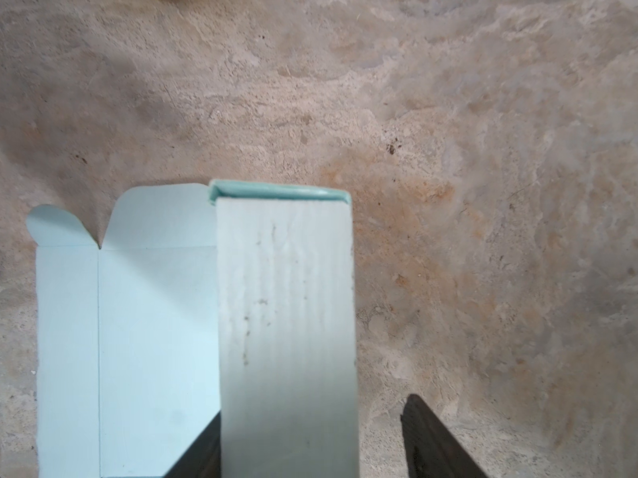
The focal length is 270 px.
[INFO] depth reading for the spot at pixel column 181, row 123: 190 millimeters.
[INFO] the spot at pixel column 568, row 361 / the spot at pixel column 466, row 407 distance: 75 millimeters.
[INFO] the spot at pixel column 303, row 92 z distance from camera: 191 millimeters.
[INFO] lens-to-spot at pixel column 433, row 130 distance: 189 millimeters.
